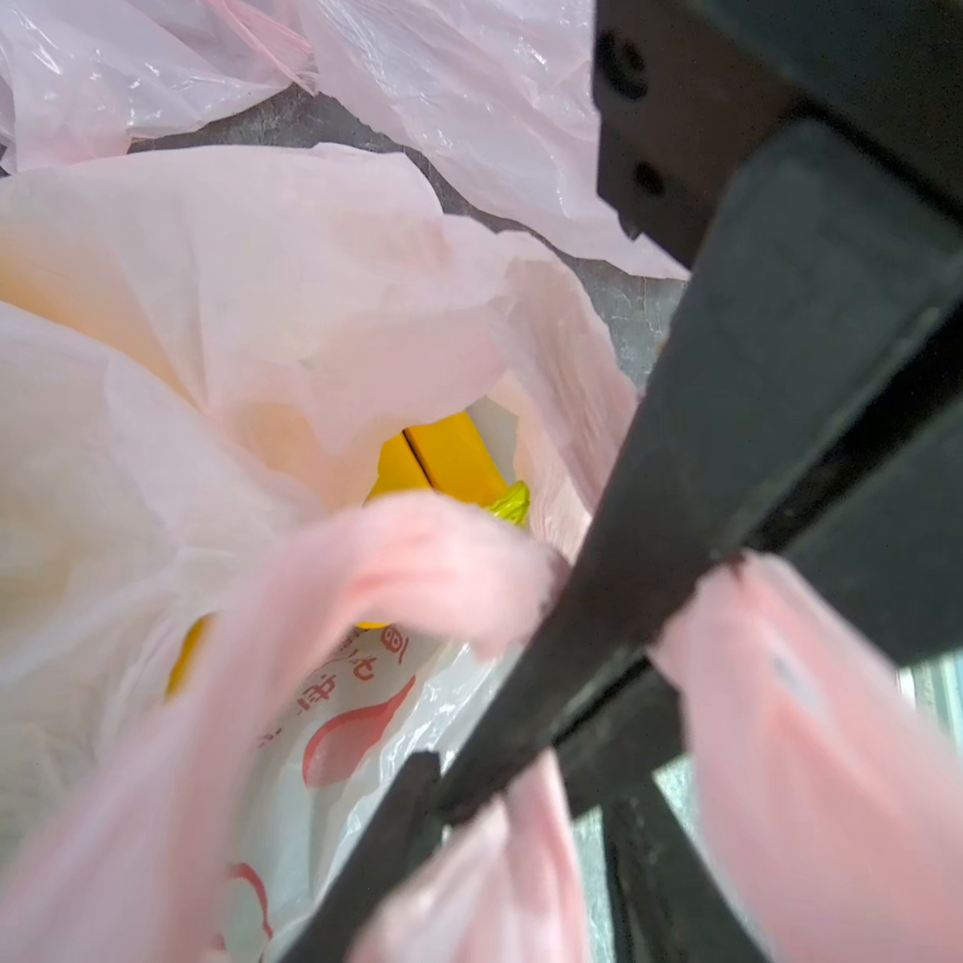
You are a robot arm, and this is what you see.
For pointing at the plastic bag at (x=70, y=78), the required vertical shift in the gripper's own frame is up.
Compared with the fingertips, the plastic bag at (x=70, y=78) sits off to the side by 8.7 inches to the left.
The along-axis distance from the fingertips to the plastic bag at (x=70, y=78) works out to 10.2 inches.
